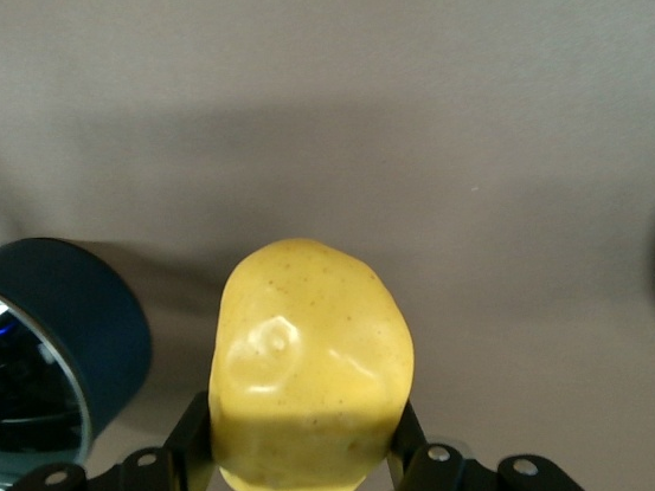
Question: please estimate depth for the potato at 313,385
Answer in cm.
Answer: 12.6 cm.

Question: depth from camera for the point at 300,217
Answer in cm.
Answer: 30.9 cm.

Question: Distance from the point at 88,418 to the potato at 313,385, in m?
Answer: 0.233 m.

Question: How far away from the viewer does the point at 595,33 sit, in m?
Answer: 0.243 m.

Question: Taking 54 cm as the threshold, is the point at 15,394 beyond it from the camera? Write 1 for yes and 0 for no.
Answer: 0

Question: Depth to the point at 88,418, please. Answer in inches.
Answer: 11.4 in.

